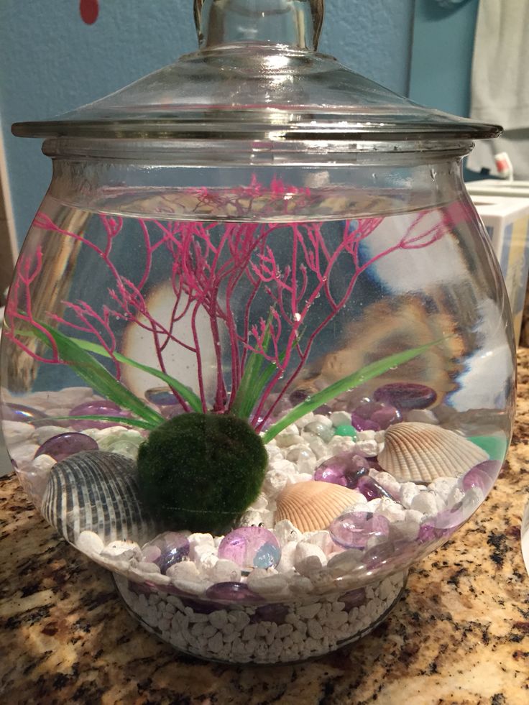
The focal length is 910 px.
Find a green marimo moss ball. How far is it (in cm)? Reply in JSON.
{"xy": [200, 471], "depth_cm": 36.5}
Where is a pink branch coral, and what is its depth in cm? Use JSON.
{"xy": [225, 287], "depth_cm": 40.8}
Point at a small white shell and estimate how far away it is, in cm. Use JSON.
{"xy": [426, 453], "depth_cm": 40.2}
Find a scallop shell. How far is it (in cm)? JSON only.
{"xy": [95, 498], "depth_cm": 36.5}
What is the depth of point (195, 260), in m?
0.404
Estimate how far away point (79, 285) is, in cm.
38.9
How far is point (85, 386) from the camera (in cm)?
40.7
